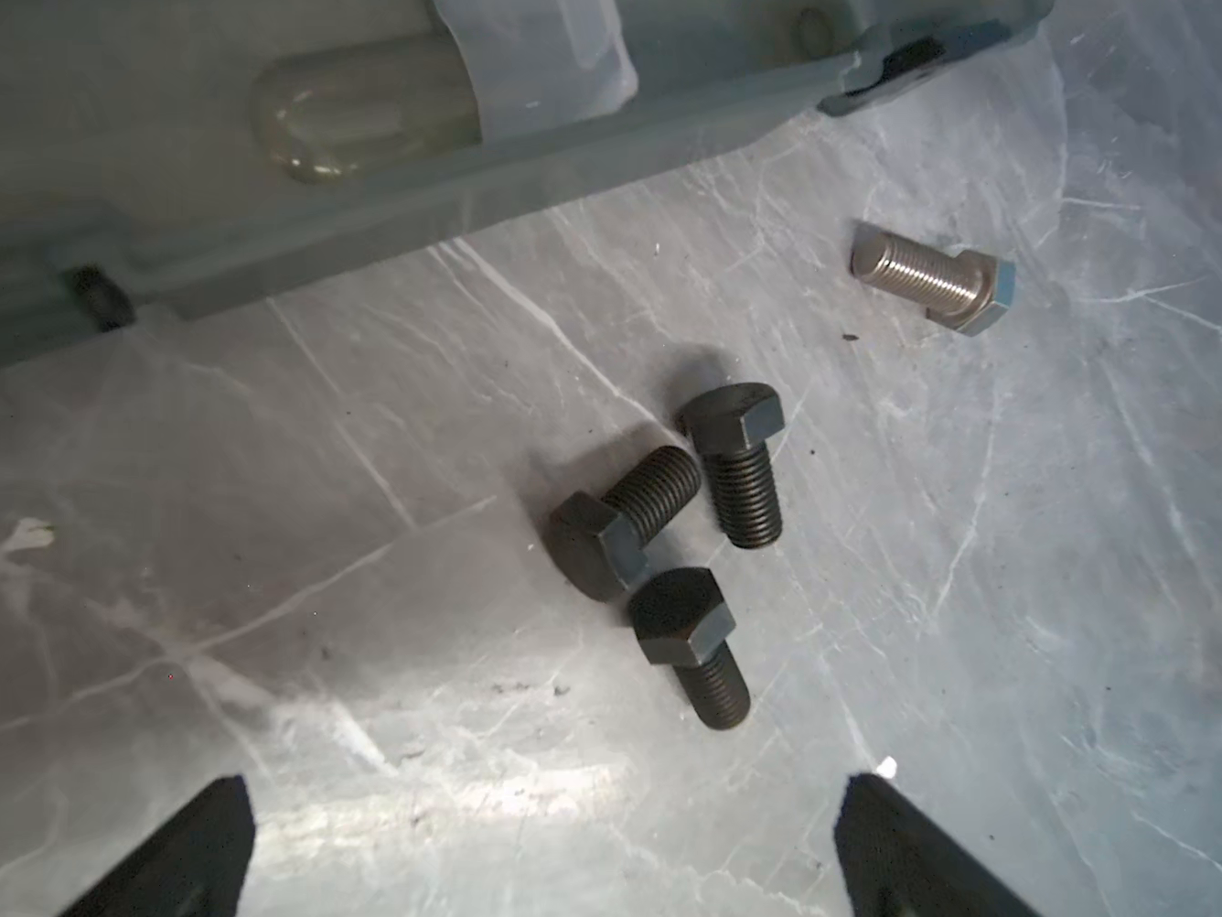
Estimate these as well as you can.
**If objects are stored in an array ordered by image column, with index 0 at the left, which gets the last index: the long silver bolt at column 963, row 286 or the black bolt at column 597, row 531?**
the long silver bolt

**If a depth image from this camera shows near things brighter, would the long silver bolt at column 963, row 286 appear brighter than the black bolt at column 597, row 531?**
no

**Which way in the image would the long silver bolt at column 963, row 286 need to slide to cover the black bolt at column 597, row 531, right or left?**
left

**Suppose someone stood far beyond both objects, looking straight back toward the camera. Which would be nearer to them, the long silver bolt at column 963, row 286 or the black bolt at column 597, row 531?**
the long silver bolt

